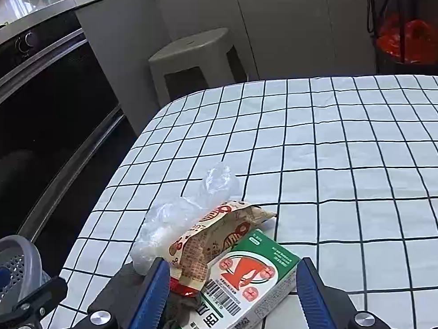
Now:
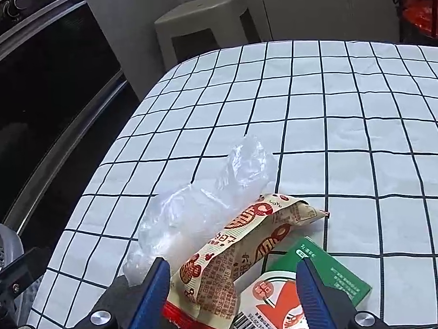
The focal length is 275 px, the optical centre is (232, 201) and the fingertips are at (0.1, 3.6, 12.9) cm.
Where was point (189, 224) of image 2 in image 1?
[176, 220]
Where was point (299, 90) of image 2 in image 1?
[266, 124]
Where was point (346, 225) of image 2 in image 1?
[294, 224]
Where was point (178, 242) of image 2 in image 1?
[168, 233]
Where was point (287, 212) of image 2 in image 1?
[244, 212]
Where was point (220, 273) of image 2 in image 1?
[196, 250]
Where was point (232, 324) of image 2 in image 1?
[204, 286]
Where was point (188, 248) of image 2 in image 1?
[175, 237]
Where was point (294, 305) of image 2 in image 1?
[247, 272]
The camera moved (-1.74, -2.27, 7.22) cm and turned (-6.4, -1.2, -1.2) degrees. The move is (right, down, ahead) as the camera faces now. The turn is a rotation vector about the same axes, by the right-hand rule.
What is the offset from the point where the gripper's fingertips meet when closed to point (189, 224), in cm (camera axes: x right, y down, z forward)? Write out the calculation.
In image 1: (176, 220)
Lens distortion: small
With the camera's turn undone = (176, 220) rotated by (6.4, 1.2, 1.2) degrees = (182, 188)
Disparity in y = 188 − 224 = -36 px
Pixels from centre = 188 − 201 = -13 px
Depth = (focal length × move down − pixels from centre × move ahead) ÷ disparity = (275 × (-2.27) − (-13) × 7.22) ÷ (-36) = (-624.25 − (-93.86)) ÷ (-36) = -530.39 ÷ (-36) = 14.7 cm
Right of the camera = (x − centre x) × depth ÷ focal length = (189 − 232) × 14.7 ÷ 275 = -2.3 cm
Down from the camera = (y − centre y) × depth ÷ focal length = (224 − 201) × 14.7 ÷ 275 = 1.2 cm
From the fingertips = (right, down, depth) − fingertips = (-2.3, 1.2, 14.7) − (0.1, 3.6, 12.9) = (-2.4, -2.4, 1.8) cm
Between the fingers? no
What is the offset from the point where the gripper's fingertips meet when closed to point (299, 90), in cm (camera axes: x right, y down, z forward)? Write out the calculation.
In image 1: (266, 124)
Lens distortion: too large to triangulate
Estimated depth ≈ 28.4 cm
Right of the camera ≈ 7.5 cm
Down from the camera ≈ -12.4 cm
From the fingertips = (right, down, depth) − fingertips = (7.5, -12.4, 28.4) − (0.1, 3.6, 12.9) = (7.4, -16.0, 15.5) cm
Between the fingers? no
